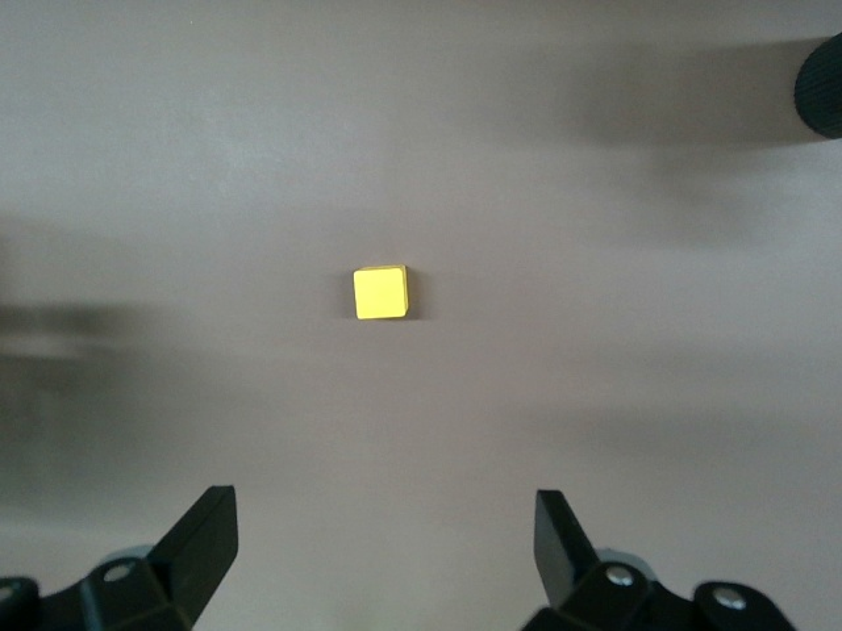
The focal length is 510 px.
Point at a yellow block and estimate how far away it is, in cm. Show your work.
Pixel: (382, 295)
Edge pixels: (356, 293), (407, 290)
Span in pixels = √((407 - 356)² + (293 - 290)²) = 51 px
Real span ≈ 5.2 cm
Distance from the camera = focal length · real span / span in pixels = 510 · 5.2 / 51 = 52.0 cm
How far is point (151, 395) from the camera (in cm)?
61.1
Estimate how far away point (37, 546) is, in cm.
66.3
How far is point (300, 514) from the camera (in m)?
0.62
